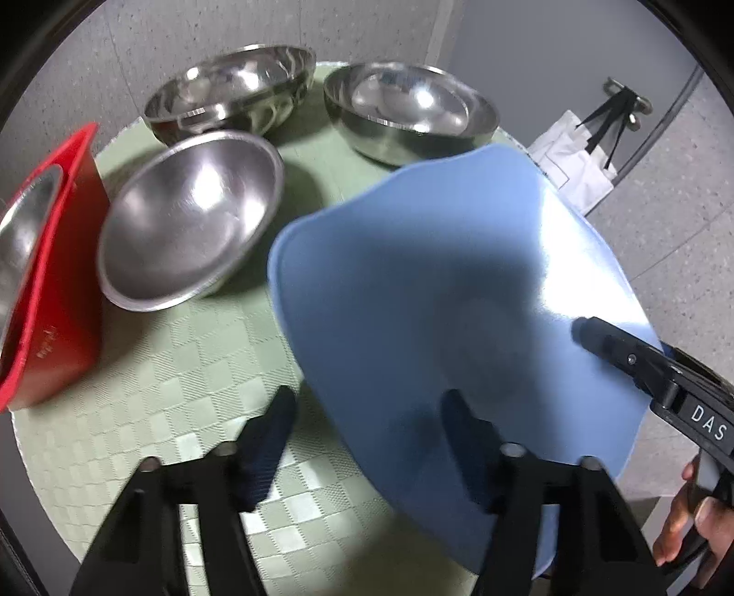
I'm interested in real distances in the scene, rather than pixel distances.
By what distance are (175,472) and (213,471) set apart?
1.4cm

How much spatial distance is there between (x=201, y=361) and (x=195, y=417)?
4.1 centimetres

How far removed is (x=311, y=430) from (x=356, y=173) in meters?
0.209

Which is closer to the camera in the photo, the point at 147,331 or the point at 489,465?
the point at 489,465

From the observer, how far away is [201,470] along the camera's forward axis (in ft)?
0.198

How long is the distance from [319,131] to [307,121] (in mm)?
25

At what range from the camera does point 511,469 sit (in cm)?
6.3

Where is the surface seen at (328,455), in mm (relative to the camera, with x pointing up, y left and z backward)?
(-98, 26, -165)

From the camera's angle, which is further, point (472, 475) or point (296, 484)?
point (296, 484)

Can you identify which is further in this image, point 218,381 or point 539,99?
point 539,99

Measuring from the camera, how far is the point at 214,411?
164 mm

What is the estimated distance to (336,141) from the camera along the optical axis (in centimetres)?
24.7

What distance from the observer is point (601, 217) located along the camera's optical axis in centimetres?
44.6

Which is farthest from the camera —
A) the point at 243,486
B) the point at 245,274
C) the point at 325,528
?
the point at 245,274

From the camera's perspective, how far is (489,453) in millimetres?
70

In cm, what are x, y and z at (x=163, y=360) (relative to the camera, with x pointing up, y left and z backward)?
(-4.2, 15.0, -16.6)

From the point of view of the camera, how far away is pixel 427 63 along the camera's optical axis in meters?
0.746

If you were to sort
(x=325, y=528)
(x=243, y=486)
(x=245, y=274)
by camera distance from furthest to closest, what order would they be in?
(x=245, y=274)
(x=325, y=528)
(x=243, y=486)

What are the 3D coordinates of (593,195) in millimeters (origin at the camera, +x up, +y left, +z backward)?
(228, -472, -425)

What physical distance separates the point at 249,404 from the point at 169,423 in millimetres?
67

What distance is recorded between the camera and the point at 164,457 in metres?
0.143

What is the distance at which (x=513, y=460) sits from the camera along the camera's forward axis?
0.065 m
